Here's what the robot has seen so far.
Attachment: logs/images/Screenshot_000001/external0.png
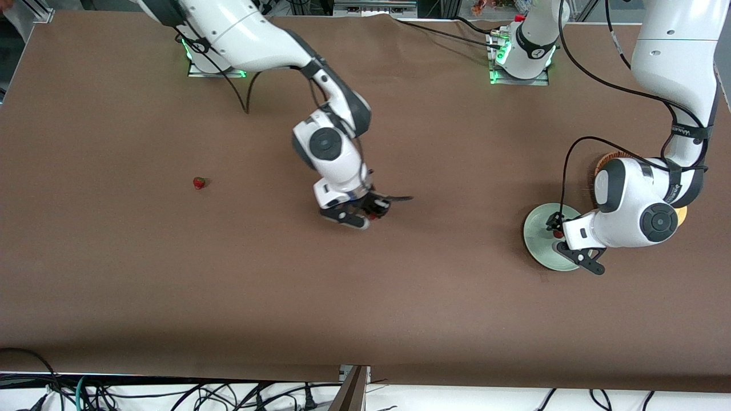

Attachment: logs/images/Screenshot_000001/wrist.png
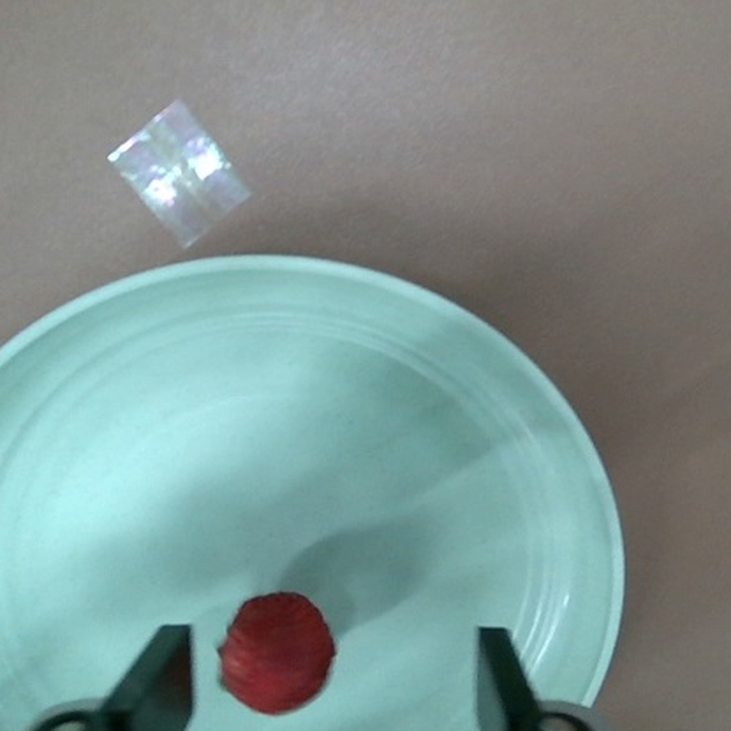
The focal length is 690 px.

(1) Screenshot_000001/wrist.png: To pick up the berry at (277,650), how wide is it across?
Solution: 3.1 cm
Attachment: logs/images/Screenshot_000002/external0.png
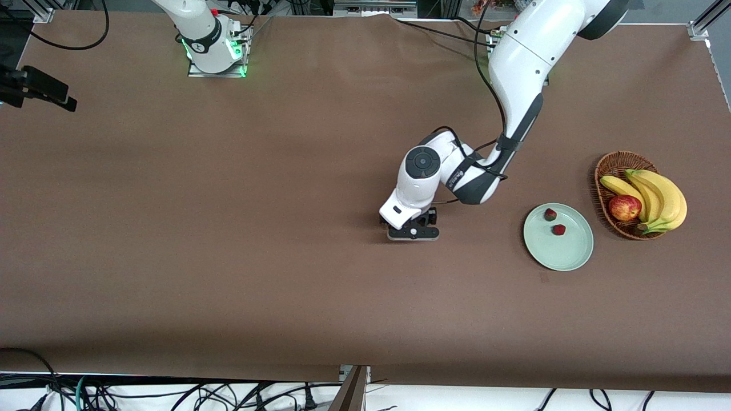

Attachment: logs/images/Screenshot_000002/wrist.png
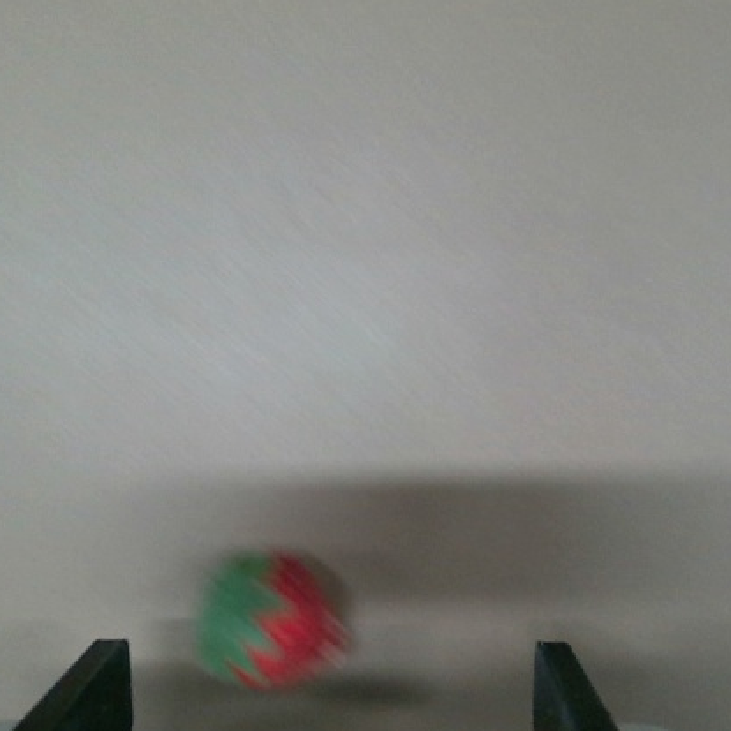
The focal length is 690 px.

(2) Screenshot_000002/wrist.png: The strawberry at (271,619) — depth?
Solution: 16.0 cm
